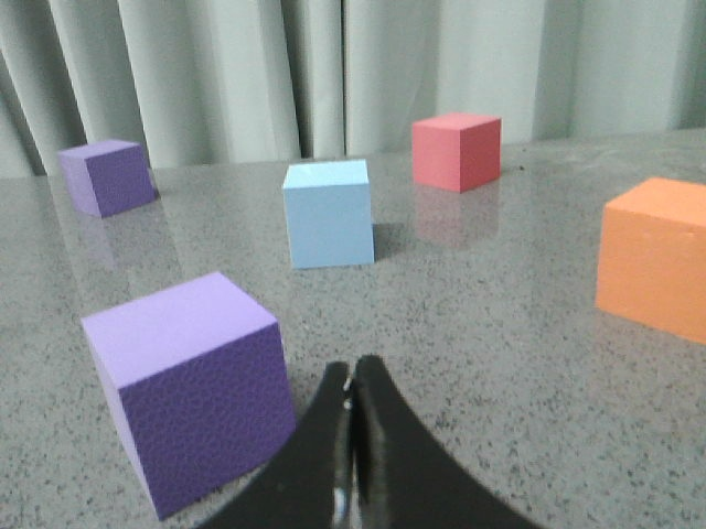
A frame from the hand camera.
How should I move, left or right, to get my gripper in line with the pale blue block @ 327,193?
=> Left.
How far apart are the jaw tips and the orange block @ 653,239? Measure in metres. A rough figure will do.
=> 0.22m.
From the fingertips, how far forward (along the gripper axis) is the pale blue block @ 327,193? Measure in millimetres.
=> 263mm.
